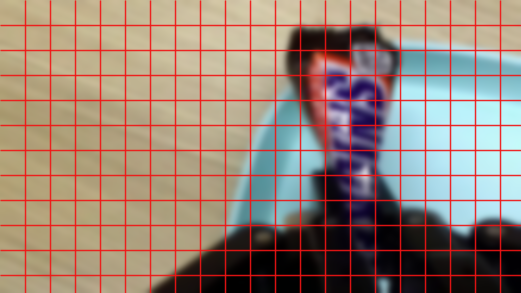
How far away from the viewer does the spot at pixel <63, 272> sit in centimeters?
24.3 cm
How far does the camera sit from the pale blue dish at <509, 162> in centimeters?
21.4 cm
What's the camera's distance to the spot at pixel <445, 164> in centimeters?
21.7 cm
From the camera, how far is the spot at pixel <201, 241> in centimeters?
23.4 cm
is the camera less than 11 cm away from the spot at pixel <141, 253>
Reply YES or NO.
NO
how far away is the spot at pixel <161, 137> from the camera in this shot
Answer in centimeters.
23.5 cm
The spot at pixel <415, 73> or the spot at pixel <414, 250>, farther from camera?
The spot at pixel <415, 73>
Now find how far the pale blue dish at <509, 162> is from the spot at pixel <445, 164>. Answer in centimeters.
2.8 cm
